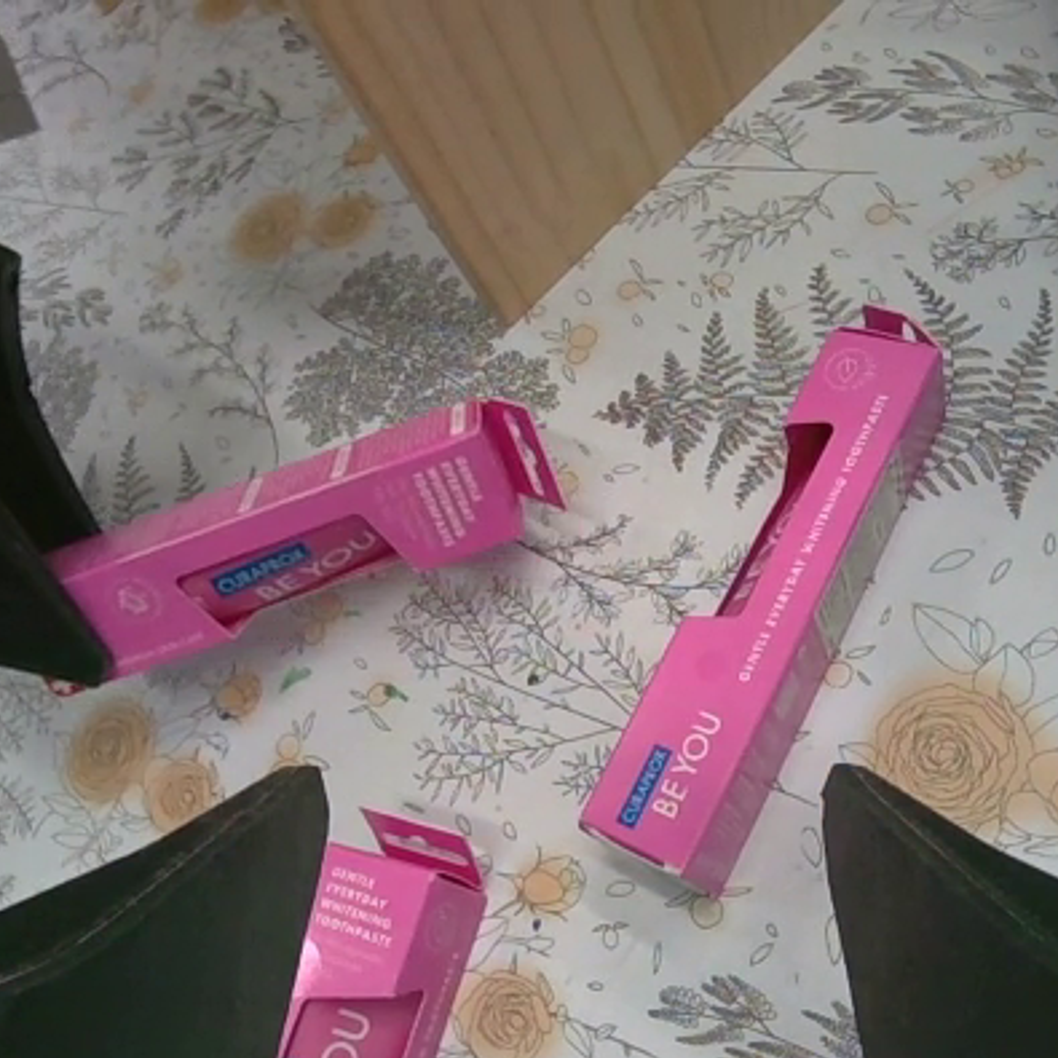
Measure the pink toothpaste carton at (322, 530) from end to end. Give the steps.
Actual size ~ 14.7 cm
Edge pixels: (89, 616), (542, 451)
Size in pixels = sqrt((542 - 89)**2 + (616 - 451)**2) = 482 px
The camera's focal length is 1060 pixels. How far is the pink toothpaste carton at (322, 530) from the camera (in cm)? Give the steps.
Depth = focal length * actual size / size in pixels = 1060 * 14.7 / 482 = 32.3 cm
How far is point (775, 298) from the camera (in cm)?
35.3
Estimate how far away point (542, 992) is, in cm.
29.5
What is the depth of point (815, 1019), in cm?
26.8
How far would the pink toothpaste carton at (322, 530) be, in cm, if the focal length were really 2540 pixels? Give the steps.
Depth = focal length * actual size / size in pixels = 2540 * 14.7 / 482 = 77.5 cm
